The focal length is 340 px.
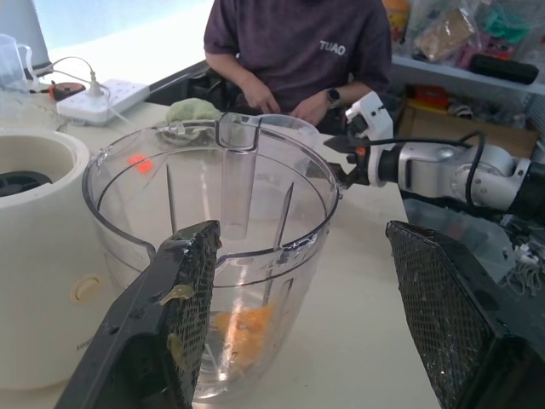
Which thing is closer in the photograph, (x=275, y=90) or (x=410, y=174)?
(x=410, y=174)

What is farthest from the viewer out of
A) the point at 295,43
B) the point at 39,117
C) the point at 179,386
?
the point at 295,43

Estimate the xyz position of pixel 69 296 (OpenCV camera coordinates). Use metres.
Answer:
(-0.134, 0.059, 0.214)

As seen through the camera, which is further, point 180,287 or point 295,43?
point 295,43

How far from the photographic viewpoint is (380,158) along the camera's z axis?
0.426 metres

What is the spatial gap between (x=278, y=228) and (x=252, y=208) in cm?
2.6

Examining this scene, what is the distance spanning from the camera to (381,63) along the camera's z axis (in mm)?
1010

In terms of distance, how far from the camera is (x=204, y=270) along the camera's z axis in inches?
3.44

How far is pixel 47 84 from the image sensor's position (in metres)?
0.675

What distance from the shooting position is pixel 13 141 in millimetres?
236

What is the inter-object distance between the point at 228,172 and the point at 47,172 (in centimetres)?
13.2

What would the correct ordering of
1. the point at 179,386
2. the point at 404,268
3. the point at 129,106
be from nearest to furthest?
1. the point at 179,386
2. the point at 404,268
3. the point at 129,106

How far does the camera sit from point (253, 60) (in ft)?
3.365

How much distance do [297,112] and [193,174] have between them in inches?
33.12

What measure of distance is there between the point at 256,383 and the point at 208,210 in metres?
0.145

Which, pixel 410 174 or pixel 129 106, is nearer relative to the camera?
pixel 410 174

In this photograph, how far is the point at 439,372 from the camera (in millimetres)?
73

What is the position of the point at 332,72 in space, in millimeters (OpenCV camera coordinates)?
(173, -405, 1008)

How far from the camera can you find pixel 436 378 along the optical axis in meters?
0.074

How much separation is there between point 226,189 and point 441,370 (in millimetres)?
196

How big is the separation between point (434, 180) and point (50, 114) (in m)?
0.552

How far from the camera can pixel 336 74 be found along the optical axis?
1.017 meters

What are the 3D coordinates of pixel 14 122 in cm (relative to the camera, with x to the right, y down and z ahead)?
(-40.0, -12.9, 50.5)
